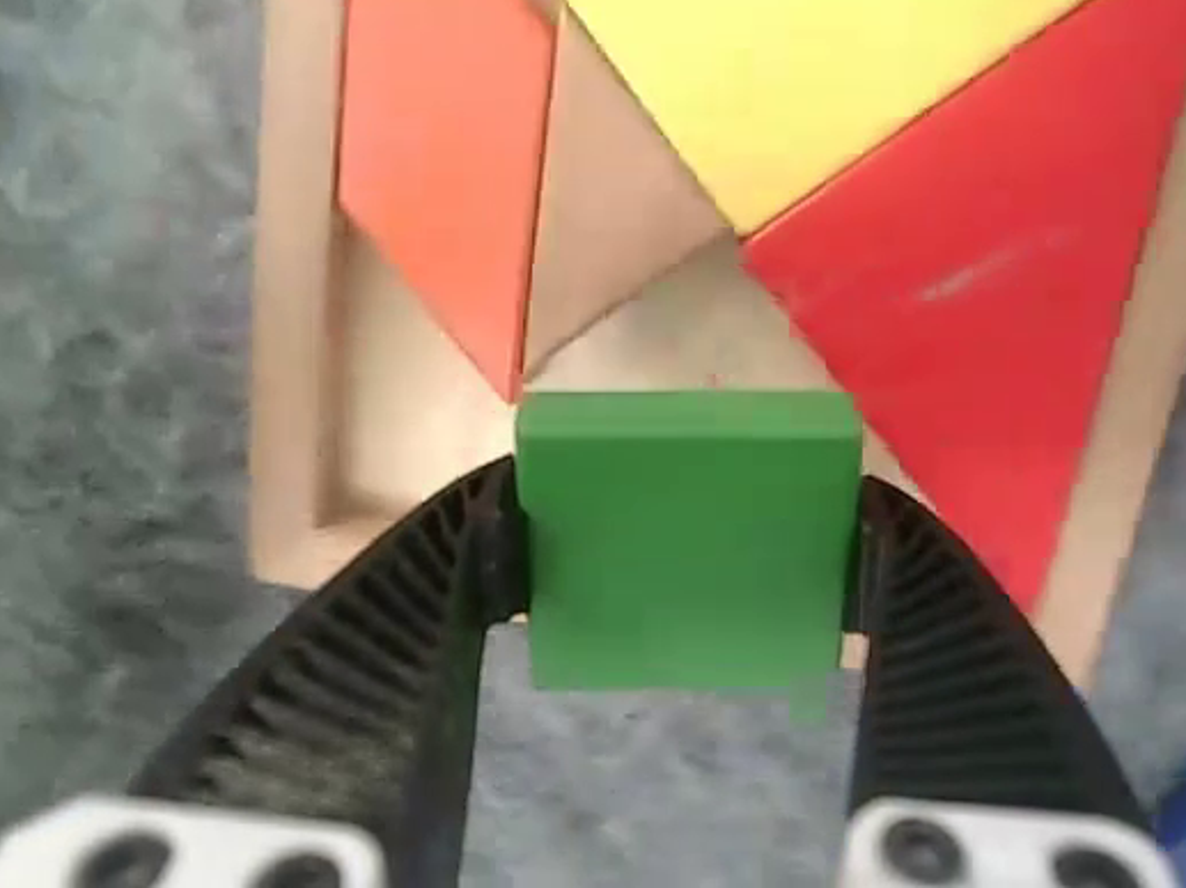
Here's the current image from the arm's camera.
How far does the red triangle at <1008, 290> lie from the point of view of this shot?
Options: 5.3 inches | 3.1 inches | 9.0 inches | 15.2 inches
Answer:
5.3 inches
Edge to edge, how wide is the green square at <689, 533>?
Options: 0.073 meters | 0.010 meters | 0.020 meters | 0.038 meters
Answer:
0.038 meters
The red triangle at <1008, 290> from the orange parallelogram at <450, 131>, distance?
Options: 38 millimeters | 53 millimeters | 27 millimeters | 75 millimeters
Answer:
75 millimeters
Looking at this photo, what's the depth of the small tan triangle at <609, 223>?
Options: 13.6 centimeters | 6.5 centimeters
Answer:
13.6 centimeters
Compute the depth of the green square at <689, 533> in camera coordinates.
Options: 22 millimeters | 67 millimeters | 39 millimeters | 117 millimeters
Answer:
117 millimeters
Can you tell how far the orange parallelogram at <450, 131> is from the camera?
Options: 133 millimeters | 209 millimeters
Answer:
133 millimeters
